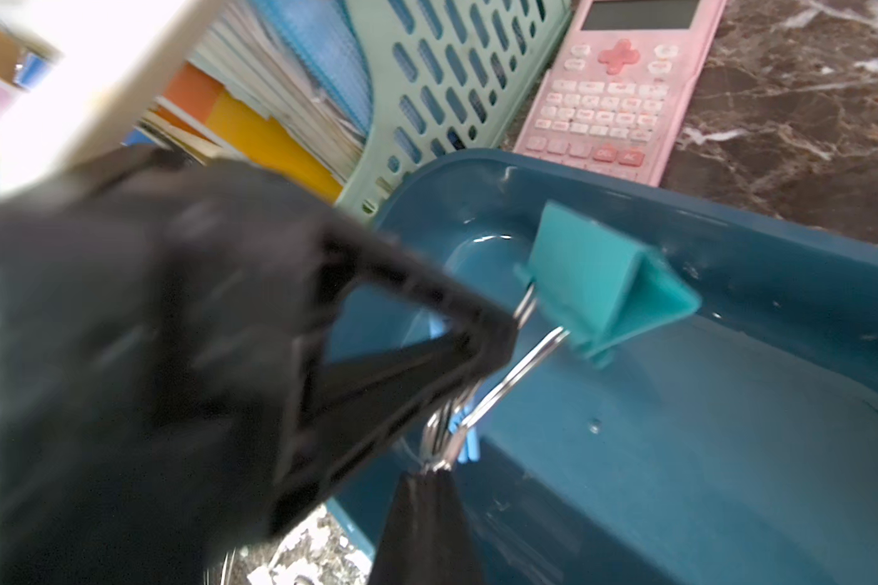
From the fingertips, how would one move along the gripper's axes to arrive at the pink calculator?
right: 10.6 centimeters / up: 5.5 centimeters / forward: 18.3 centimeters
